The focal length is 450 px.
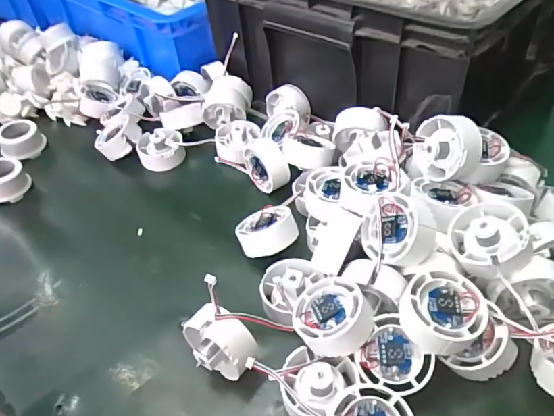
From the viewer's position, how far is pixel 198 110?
56.9 centimetres

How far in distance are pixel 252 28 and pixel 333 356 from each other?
393 mm

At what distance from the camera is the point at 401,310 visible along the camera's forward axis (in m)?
0.325

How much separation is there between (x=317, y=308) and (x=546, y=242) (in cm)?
17.7

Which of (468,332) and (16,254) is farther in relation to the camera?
(16,254)

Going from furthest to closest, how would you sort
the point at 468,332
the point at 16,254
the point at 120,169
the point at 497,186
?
the point at 120,169
the point at 16,254
the point at 497,186
the point at 468,332

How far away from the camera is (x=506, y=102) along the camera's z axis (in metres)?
0.545

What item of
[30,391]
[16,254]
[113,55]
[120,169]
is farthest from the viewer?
[113,55]

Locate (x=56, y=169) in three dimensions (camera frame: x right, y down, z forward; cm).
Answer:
(-28.9, -5.1, 59.4)

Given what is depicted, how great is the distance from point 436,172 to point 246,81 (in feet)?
0.940

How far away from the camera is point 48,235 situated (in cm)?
47.2

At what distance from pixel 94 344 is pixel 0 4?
2.763 feet

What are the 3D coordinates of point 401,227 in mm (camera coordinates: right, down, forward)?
(93, 15, 338)

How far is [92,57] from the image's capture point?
0.641m

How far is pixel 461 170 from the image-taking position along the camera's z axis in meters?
0.369

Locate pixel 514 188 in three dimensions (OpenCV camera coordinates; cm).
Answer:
(21.2, -1.8, 40.3)

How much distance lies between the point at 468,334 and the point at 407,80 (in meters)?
0.270

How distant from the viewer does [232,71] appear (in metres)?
0.579

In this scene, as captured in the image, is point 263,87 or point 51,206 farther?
point 263,87

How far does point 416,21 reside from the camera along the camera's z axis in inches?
15.14

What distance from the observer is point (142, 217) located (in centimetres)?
48.7

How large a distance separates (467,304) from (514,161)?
17.1 cm

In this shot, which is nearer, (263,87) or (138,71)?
(263,87)
